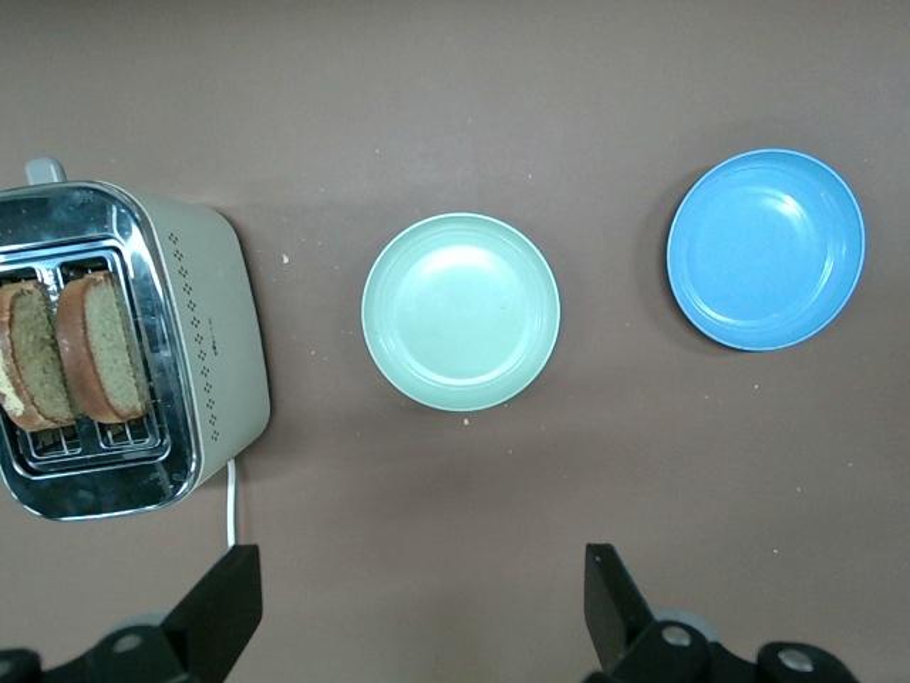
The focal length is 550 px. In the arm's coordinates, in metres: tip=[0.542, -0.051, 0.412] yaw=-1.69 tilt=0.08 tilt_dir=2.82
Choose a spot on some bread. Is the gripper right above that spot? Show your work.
Bread: at (36, 401)
Spot straight below the gripper: (456, 341)
Offset right in the image ≈ -0.280 m
Offset up in the image ≈ -0.004 m
Image right, in the arm's axes = (cos(yaw), sin(yaw)) = (cos(-1.69), sin(-1.69)) = (-0.119, -0.993)
Image up, in the arm's axes = (-sin(yaw), cos(yaw)) = (0.993, -0.119)
Move = offset right × image right + offset up × image up = -0.280 × (-0.119, -0.993) + (-0.004) × (0.993, -0.119) = (0.029, 0.279) m
Target = tip + move = (0.542, -0.051) + (0.029, 0.279) = (0.571, 0.228) m
Length of the move = √(0.029² + 0.279²) = 0.281 m
Lined up (within 0.02 m)? 0.281 ≥ 0.02, so no
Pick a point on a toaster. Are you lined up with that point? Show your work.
Toaster: at (172, 252)
Spot straight below the gripper: (456, 341)
Offset right in the image ≈ -0.211 m
Offset up in the image ≈ 0.095 m
Image right, in the arm's axes = (cos(yaw), sin(yaw)) = (cos(-1.69), sin(-1.69)) = (-0.119, -0.993)
Image up, in the arm's axes = (-sin(yaw), cos(yaw)) = (0.993, -0.119)
Move = offset right × image right + offset up × image up = -0.211 × (-0.119, -0.993) + 0.095 × (0.993, -0.119) = (0.119, 0.198) m
Target = tip + move = (0.542, -0.051) + (0.119, 0.198) = (0.661, 0.147) m
Length of the move = √(0.119² + 0.198²) = 0.231 m
Lined up (within 0.02 m)? 0.231 ≥ 0.02, so no
